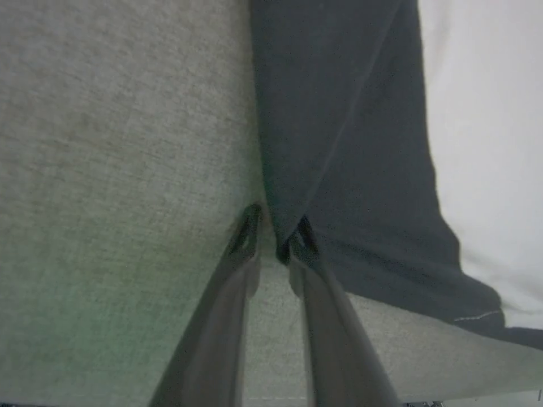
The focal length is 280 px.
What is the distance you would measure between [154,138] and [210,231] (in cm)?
3.6

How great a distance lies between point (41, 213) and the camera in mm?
76

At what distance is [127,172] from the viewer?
3.23 inches

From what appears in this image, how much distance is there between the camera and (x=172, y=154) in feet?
0.281

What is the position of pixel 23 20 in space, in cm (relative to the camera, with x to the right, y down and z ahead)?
(-6.2, -4.6, 6.3)

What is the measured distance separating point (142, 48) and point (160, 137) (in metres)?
0.025

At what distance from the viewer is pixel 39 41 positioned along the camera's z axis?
6.5 cm

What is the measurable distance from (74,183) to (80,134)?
0.047ft

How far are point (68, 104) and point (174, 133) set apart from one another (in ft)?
0.094

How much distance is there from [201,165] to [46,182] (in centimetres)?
4.4

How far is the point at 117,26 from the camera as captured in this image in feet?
0.232

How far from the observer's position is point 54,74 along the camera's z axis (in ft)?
0.225

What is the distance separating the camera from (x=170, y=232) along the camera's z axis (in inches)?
3.61

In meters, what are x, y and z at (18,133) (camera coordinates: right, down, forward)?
(-0.067, -0.018, 0.069)

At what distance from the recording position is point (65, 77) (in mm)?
70

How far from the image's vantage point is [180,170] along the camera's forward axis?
0.088 metres

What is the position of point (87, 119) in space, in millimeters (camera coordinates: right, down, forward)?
(-51, -24, 74)

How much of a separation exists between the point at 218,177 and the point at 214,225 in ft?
0.057
